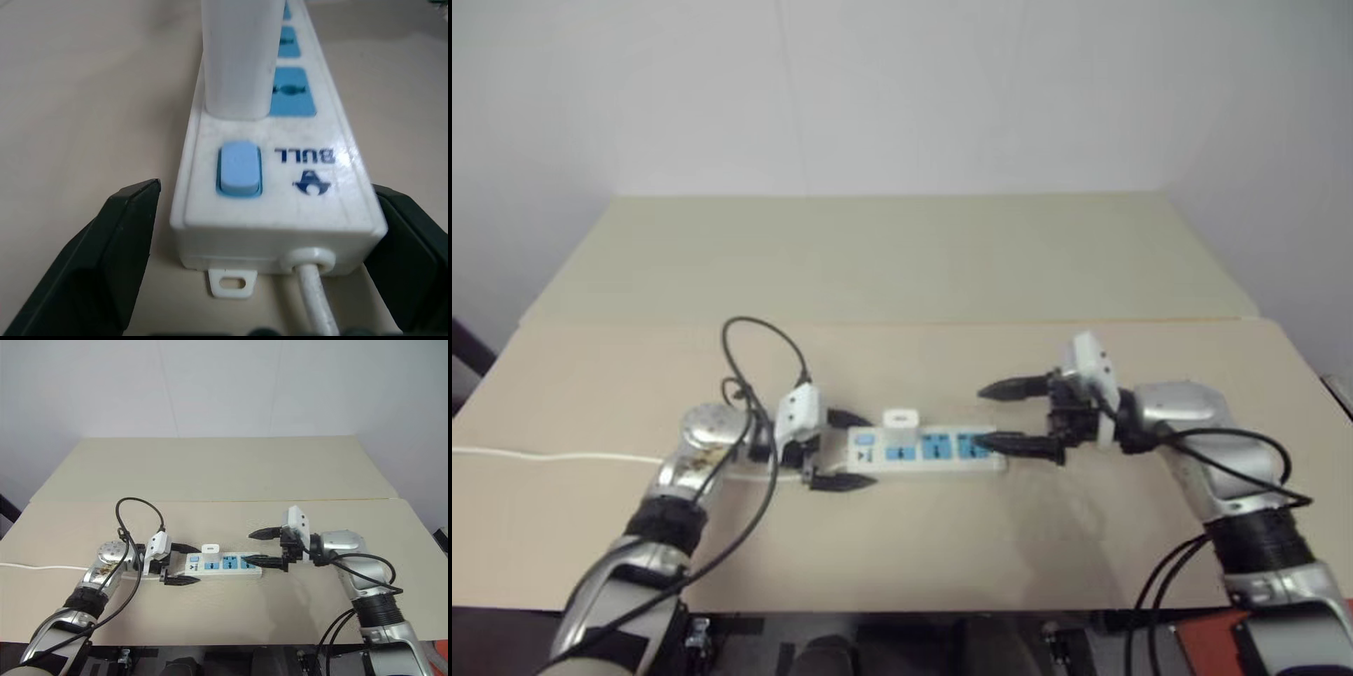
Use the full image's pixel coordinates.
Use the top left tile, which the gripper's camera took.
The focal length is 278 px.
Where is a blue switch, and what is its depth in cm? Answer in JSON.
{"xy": [240, 168], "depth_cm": 8.1}
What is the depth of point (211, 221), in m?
0.074
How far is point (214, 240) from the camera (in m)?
0.079
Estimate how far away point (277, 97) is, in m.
0.107
